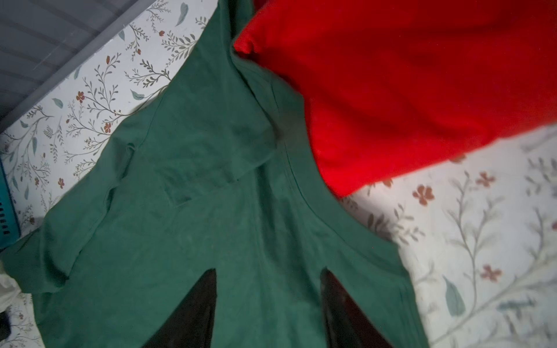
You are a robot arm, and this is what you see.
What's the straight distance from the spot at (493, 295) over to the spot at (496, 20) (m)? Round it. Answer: 0.20 metres
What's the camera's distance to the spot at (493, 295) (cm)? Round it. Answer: 17 centimetres
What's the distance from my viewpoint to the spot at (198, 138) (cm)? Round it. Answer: 25 centimetres
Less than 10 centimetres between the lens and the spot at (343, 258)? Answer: No
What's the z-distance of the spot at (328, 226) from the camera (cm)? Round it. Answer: 19 centimetres
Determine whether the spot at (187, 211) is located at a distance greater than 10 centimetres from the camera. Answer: Yes
